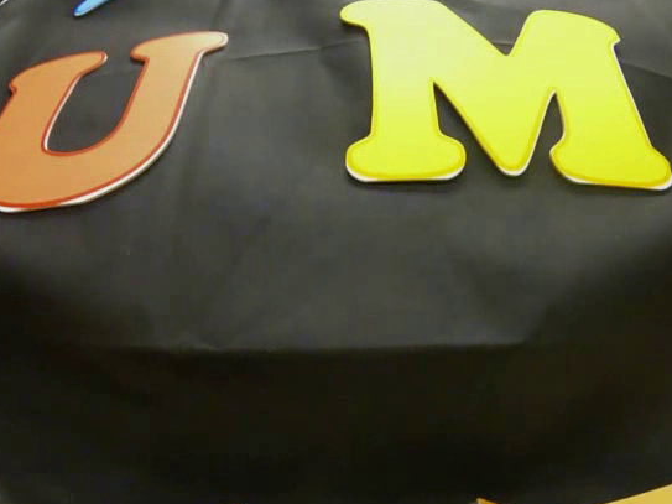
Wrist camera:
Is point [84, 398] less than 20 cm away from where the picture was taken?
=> No.
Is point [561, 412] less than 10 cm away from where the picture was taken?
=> No.
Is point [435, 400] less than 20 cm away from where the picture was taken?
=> No.
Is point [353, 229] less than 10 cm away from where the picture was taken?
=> No.
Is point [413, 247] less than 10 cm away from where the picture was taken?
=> No.
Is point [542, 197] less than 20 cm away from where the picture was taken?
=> No.
